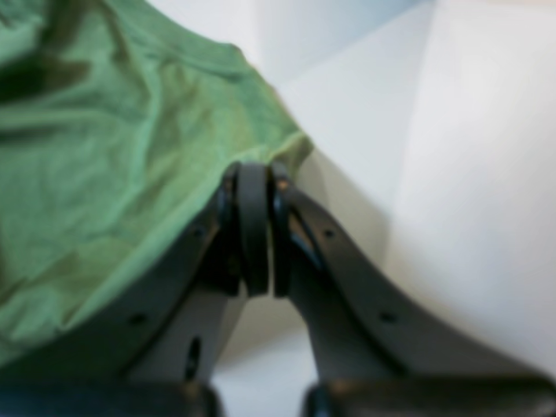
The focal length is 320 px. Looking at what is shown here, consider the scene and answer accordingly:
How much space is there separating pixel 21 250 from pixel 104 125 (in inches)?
3.86

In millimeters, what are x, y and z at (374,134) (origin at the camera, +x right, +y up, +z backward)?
(76, 59, -256)

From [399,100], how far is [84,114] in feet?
0.802

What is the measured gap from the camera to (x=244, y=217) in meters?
0.094

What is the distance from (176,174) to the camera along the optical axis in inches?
8.51

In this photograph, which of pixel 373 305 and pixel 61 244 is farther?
pixel 61 244

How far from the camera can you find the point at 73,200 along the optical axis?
0.674 feet

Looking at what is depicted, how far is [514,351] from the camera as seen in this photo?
222 millimetres

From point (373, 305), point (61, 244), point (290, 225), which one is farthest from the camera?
point (61, 244)

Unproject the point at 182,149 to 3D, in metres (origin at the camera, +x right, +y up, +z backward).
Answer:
(-0.068, 0.041, -0.222)

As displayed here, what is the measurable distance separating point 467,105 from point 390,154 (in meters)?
0.089

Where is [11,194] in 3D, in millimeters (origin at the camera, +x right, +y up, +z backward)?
(-175, 9, -201)

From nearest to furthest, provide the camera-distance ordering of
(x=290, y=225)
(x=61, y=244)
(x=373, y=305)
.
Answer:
(x=373, y=305)
(x=290, y=225)
(x=61, y=244)

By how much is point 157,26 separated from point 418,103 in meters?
0.219

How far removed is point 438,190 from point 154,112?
0.219m

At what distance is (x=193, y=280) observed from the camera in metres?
0.069

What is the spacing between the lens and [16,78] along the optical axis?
213 millimetres

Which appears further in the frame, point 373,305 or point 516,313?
point 516,313

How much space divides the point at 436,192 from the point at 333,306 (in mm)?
212

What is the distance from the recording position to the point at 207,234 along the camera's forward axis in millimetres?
83

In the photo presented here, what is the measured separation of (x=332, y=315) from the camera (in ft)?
0.233

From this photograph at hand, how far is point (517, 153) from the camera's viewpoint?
0.268 meters

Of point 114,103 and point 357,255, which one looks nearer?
point 357,255
